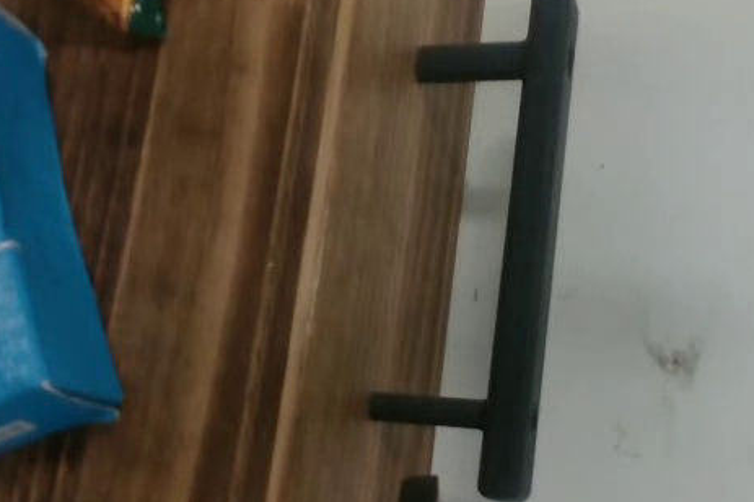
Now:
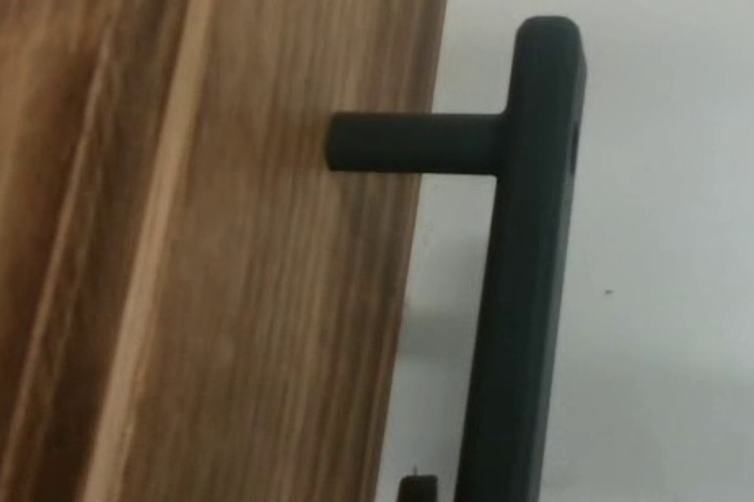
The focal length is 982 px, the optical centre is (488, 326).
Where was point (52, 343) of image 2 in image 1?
[290, 161]
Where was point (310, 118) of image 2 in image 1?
[407, 49]
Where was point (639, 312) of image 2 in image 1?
[623, 178]
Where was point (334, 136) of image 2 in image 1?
[420, 60]
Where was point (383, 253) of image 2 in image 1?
[450, 144]
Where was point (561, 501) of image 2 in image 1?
[573, 304]
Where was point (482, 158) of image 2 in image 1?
[512, 69]
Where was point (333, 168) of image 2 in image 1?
[420, 81]
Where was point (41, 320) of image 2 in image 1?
[284, 149]
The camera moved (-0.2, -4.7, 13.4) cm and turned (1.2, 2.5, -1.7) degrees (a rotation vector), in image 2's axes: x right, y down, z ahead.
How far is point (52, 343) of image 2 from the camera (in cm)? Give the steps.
In image 1: (290, 161)
Lens distortion: small
With the camera's turn undone = (290, 161) rotated by (-1.2, -2.5, 1.7) degrees = (250, 174)
Shift in x = 250 - 52 = 198 px
Pixels from centre = 250 - 488 = -238 px
Depth = (focal length * move right - pixels from centre * move ahead) / shift = (982 * (-0.2) - (-238) * 13.4) / 198 = (-196.4 - (-3189.2)) / 198 = 2992.8 / 198 = 15.1 cm
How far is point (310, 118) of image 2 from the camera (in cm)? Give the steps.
In image 1: (407, 49)
Lens distortion: small
With the camera's turn undone = (407, 49) rotated by (-1.2, -2.5, 1.7) degrees = (372, 67)
Shift in x = 372 - 310 = 62 px
Pixels from centre = 372 - 488 = -116 px
Depth = (focal length * move right - pixels from centre * move ahead) / shift = (982 * (-0.2) - (-116) * 13.4) / 62 = (-196.4 - (-1554.4)) / 62 = 1358 / 62 = 21.9 cm
